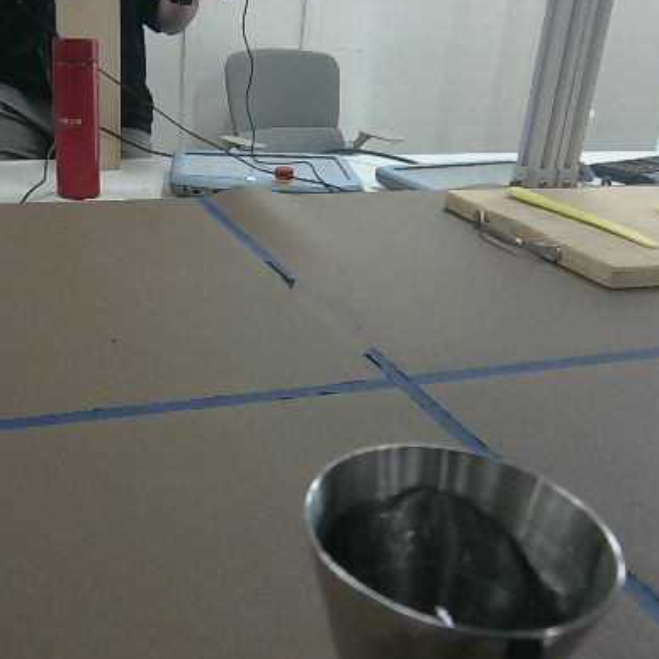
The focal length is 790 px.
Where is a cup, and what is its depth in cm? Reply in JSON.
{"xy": [464, 573], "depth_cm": 14.4}
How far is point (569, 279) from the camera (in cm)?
60.4
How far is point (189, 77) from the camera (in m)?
2.635
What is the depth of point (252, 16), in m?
2.627
